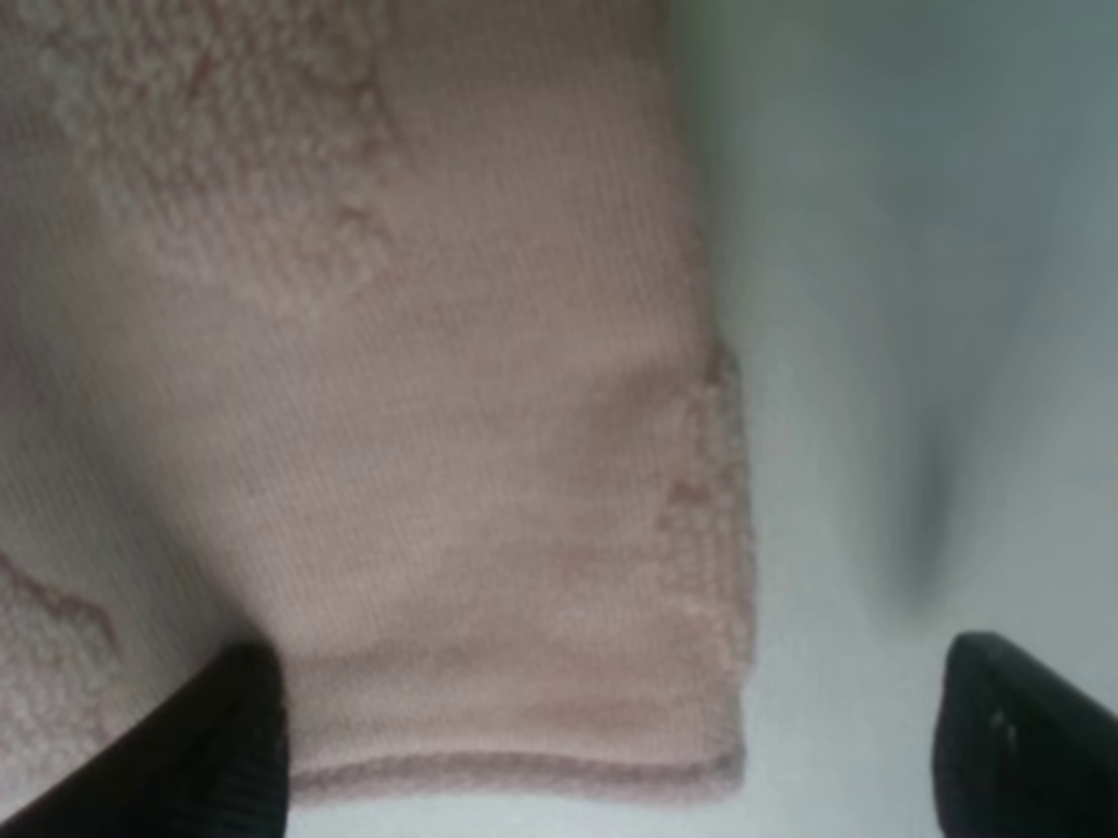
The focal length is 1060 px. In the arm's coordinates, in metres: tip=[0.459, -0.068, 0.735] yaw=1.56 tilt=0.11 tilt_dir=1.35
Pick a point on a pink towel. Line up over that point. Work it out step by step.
Pink towel: pixel (367, 379)
Spot straight below the gripper: (594, 669)
Gap right in the image ~ -0.023 m
Gap up in the image ~ 0.039 m
Image right, in the arm's axes = (cos(yaw), sin(yaw)) = (cos(1.56), sin(1.56)) = (0.011, 1.000)
Image up, in the arm's axes = (-sin(yaw), cos(yaw)) = (-1.000, 0.011)
Move = gap right * image right + gap up * image up = -0.023 * (0.011, 1.000) + 0.039 * (-1.000, 0.011) = (-0.039, -0.023) m
New position = tip + move = (0.459, -0.068) + (-0.039, -0.023) = (0.420, -0.091) m
Length of the move = sqrt((-0.039)**2 + (-0.023)**2) = 0.045 m
Already lined up (within 0.02 m)? 0.045 >= 0.02, so no
